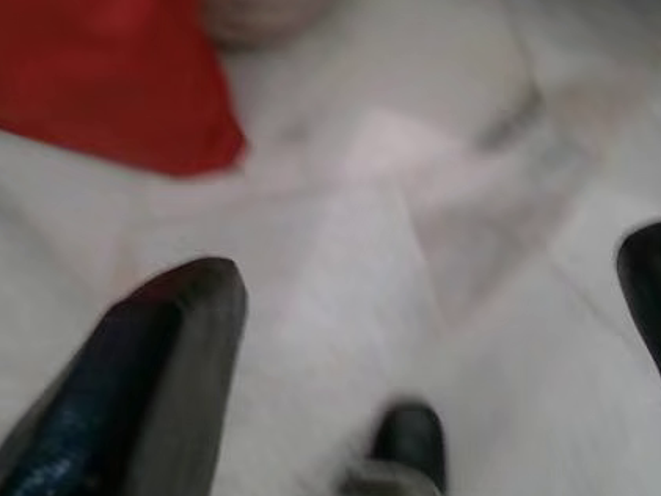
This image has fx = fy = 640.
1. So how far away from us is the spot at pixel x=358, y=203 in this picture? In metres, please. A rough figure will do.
0.67 metres
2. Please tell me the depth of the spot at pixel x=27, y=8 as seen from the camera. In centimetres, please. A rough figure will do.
46 centimetres
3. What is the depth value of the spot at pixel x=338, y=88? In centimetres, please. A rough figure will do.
70 centimetres
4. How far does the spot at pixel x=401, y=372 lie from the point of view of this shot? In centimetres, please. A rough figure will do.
65 centimetres
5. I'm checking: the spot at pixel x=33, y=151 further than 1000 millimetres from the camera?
No
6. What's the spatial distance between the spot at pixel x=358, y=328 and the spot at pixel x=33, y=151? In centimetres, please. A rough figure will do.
46 centimetres
